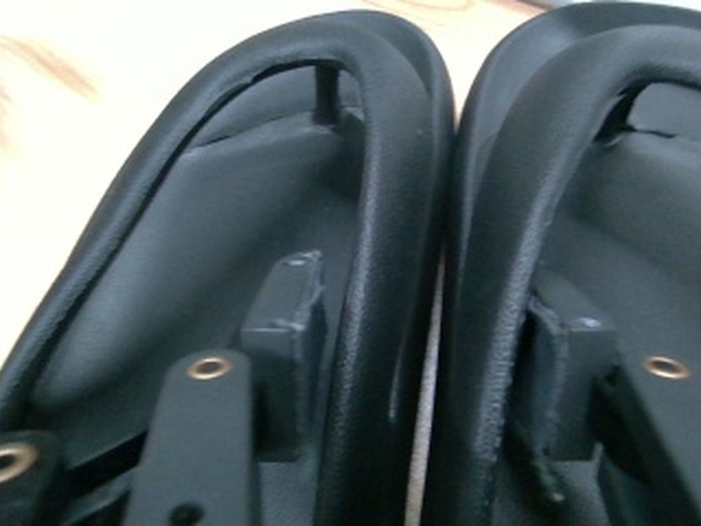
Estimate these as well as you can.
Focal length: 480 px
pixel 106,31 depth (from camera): 9.9 inches
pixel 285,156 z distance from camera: 6.8 inches
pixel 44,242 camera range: 7.2 inches
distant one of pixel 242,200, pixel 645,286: Pixel 242,200
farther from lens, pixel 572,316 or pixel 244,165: Pixel 244,165
